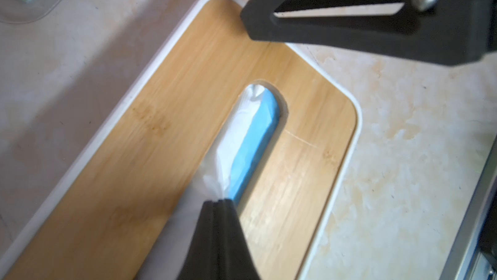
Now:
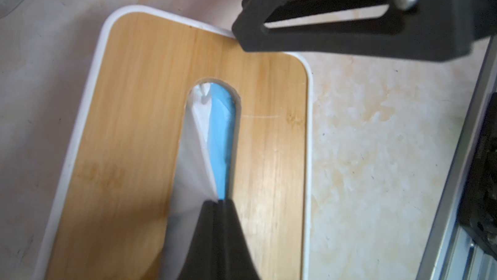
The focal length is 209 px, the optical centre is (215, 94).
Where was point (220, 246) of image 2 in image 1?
on the gripper
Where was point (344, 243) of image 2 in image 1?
[359, 261]
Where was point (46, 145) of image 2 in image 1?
[77, 147]
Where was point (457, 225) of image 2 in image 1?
[478, 251]
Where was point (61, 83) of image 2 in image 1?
[92, 86]
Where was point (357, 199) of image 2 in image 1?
[375, 218]
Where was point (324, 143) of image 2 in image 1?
hidden
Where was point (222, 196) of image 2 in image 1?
moved
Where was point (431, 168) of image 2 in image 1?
[454, 190]
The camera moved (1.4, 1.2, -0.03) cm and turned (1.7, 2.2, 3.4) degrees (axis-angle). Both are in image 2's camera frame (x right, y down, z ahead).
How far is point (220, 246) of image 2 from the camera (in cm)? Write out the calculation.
Same point in image 1: it moves with the camera, so can't triangulate
Depth ≈ 6.8 cm
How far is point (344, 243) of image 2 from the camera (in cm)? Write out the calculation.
Same point in image 1: (359, 261)
Lens distortion: small, but non-square pixels can throw off triangulation
Depth ≈ 18.7 cm
